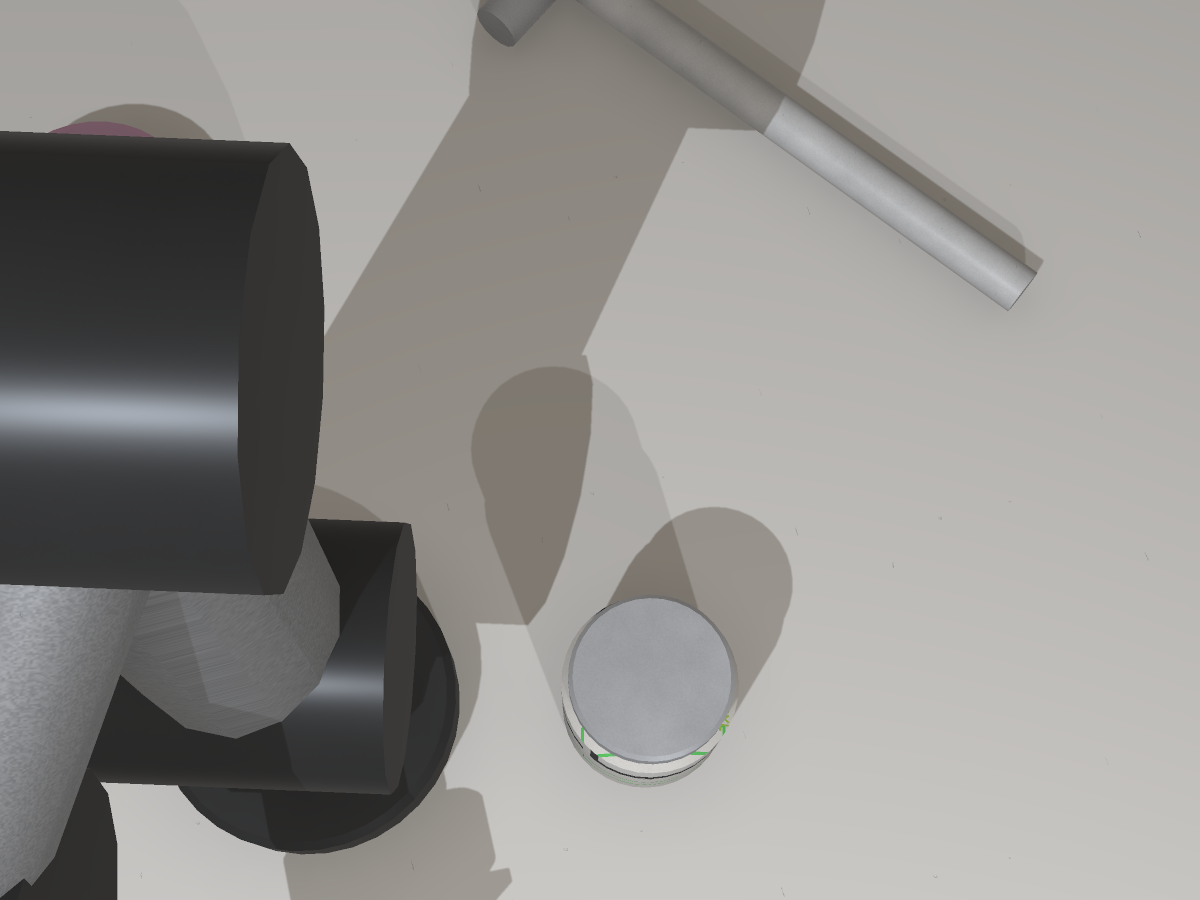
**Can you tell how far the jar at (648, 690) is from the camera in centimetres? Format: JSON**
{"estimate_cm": 73.9}

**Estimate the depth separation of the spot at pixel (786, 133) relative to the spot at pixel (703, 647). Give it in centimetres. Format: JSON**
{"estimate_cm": 15.4}

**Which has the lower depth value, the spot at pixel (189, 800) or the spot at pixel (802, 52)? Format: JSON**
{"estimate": "spot at pixel (189, 800)"}

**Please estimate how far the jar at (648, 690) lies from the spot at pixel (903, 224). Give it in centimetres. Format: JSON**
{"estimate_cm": 30.3}

